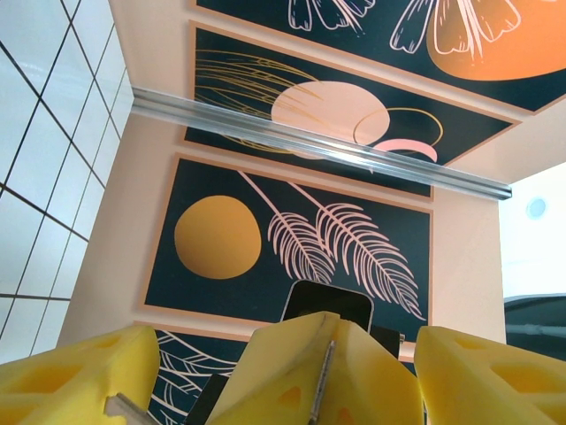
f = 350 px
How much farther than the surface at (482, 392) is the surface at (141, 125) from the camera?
26.6 inches.

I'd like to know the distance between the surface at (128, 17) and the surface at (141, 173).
11.4 inches.

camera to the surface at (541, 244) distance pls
56.7 inches.

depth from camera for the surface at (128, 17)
21.0 inches.

